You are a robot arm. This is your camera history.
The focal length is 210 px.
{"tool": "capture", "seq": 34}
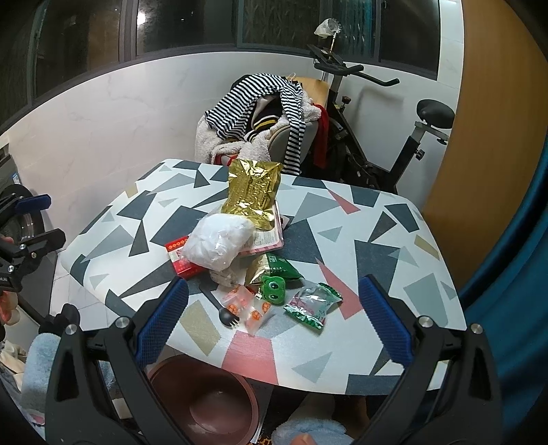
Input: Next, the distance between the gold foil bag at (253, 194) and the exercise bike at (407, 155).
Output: About 83.2 cm
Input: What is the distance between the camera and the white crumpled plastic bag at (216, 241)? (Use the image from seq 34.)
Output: About 31.8 cm
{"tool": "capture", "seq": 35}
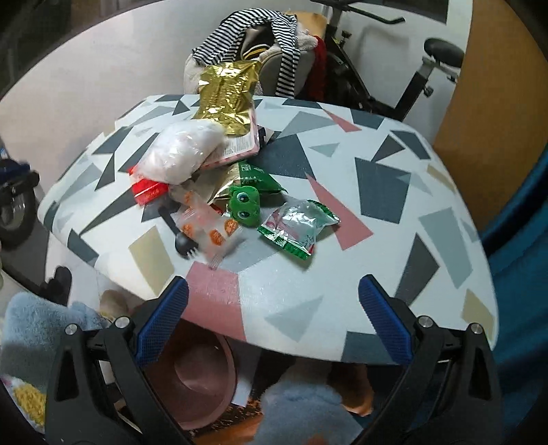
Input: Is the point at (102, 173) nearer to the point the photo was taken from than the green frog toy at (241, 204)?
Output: No
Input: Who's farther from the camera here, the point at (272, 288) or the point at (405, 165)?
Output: The point at (405, 165)
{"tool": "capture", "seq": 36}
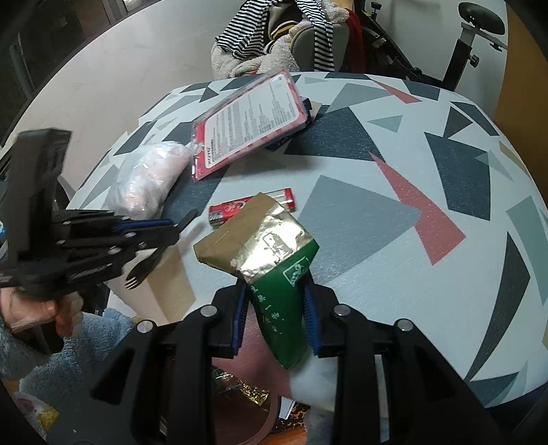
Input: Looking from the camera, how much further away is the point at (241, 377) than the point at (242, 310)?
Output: About 4.1 cm
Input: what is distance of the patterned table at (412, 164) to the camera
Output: About 19.3 cm
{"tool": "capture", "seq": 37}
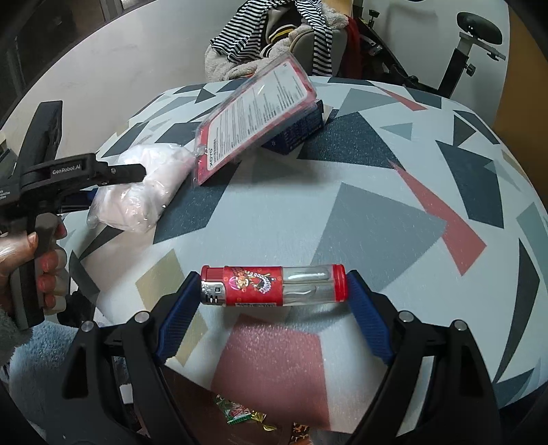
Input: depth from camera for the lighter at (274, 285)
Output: About 11.1 cm
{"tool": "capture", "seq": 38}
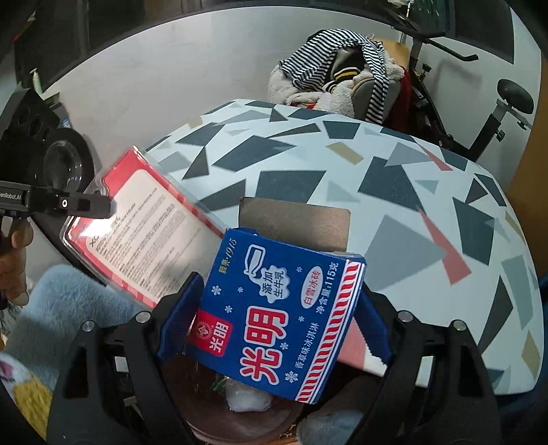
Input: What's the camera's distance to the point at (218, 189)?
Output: About 33.1 cm
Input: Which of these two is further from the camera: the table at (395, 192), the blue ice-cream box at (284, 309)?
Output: The table
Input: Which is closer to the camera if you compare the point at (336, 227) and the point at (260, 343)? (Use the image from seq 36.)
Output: The point at (260, 343)
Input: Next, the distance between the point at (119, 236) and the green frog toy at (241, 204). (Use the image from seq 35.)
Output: About 19.1 cm
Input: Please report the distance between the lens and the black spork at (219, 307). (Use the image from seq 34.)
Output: About 32.0 cm
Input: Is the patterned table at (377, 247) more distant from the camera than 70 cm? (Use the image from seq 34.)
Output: No
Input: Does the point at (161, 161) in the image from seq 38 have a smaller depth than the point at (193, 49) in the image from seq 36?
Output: Yes
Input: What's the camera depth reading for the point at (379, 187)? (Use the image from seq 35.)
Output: About 30.7 cm
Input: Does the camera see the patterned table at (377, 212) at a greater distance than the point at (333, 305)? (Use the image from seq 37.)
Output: Yes
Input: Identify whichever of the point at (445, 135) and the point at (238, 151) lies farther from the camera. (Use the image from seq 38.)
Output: The point at (445, 135)
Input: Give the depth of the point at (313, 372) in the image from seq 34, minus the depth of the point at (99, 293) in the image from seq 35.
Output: -39.8 cm
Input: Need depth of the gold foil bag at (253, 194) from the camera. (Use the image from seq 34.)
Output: About 39.3 cm
